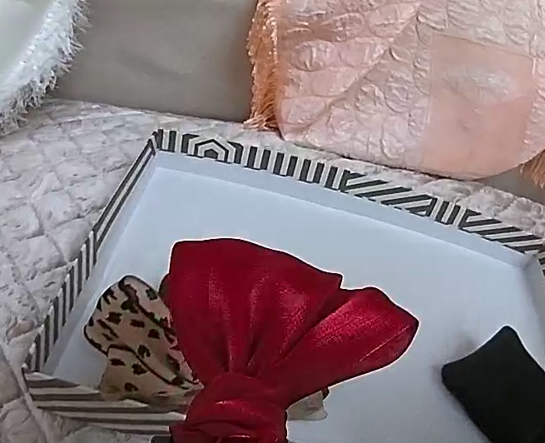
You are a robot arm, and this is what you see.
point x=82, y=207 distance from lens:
35.9 cm.
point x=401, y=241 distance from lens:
39.3 cm.
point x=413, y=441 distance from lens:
25.8 cm.
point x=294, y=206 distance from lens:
39.5 cm.
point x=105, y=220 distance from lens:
29.9 cm.
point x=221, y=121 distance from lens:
51.8 cm.
